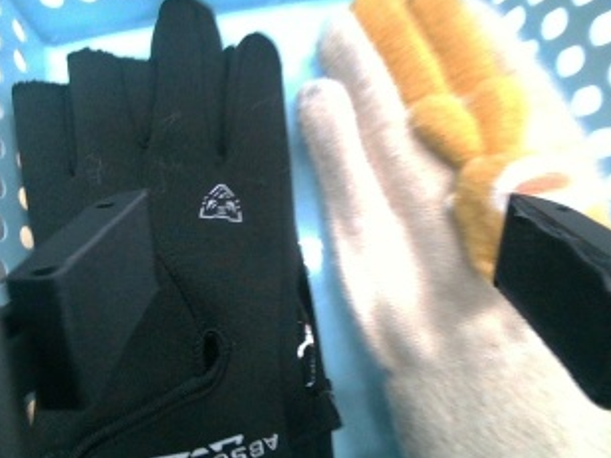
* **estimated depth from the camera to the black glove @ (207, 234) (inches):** 5.5
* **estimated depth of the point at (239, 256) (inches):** 5.6
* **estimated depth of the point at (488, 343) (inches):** 5.0
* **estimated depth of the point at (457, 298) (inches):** 5.2
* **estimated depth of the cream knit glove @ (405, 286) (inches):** 5.4
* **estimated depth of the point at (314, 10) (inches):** 7.8
